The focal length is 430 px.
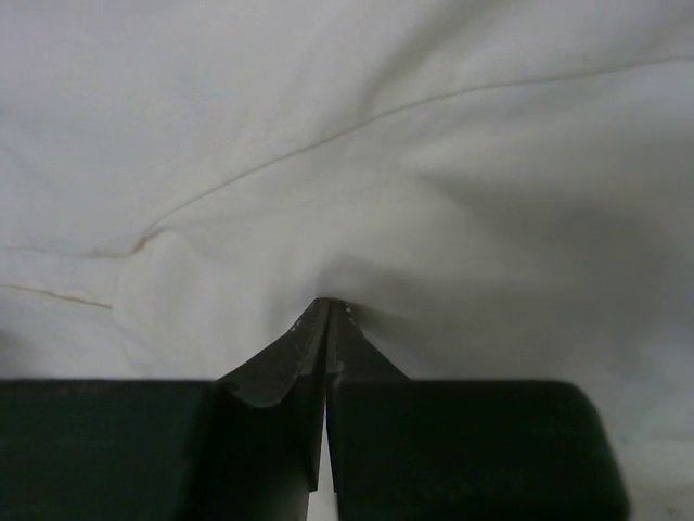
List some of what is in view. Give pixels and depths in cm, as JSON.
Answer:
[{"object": "white t-shirt", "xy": [434, 163], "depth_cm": 11.4}]

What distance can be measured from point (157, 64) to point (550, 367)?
0.16 m

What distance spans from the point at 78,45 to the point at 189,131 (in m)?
0.06

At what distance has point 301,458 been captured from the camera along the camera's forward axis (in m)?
0.09

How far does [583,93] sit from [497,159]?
0.02 meters

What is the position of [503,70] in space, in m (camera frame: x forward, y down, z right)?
(0.098, -0.046, 0.037)

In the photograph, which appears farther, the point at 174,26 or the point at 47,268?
the point at 47,268

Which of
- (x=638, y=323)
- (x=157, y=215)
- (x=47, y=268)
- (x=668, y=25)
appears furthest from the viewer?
(x=47, y=268)

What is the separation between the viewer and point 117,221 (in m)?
0.17

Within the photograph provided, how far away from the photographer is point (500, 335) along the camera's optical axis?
0.413 feet

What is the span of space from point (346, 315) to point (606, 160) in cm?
7.9

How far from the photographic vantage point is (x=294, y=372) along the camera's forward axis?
0.09 metres

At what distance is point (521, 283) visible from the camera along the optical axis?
0.386 feet

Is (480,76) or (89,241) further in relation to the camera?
(89,241)

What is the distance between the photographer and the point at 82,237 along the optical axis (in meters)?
0.19

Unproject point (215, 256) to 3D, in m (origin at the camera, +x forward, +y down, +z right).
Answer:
(0.160, -0.004, -0.050)

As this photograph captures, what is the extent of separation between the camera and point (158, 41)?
13.7cm

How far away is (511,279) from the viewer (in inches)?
4.64
